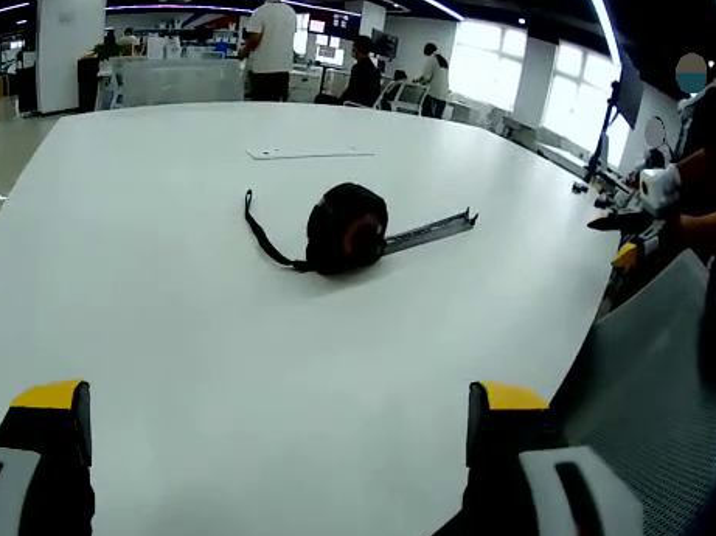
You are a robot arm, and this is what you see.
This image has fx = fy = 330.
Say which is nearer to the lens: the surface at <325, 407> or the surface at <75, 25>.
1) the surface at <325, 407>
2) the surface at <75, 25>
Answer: 1
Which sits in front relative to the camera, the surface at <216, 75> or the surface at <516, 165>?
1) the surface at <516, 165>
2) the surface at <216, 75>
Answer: 2
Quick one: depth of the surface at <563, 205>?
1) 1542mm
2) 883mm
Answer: 2
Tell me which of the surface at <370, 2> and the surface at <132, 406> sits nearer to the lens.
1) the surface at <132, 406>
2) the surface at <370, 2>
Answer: 1
